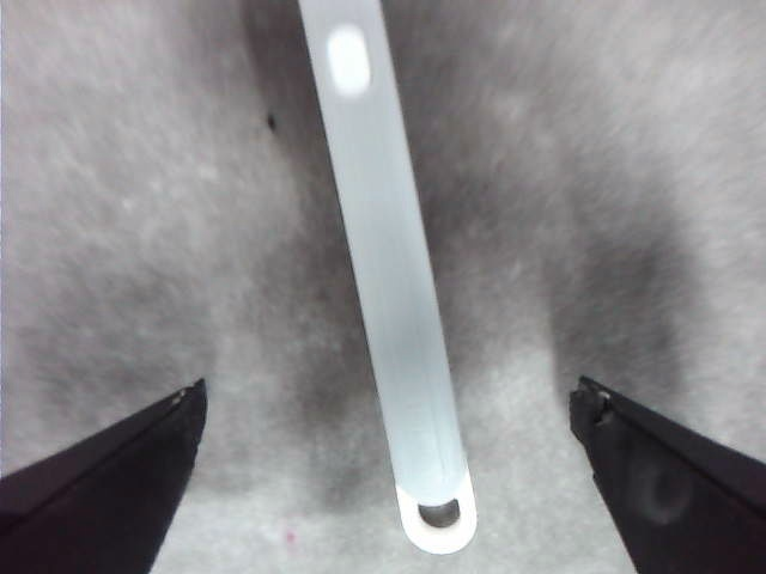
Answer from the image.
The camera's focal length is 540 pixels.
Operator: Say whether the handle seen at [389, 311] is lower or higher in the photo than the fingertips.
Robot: Higher.
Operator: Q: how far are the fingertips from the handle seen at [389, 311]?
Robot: Around 2.2 cm.
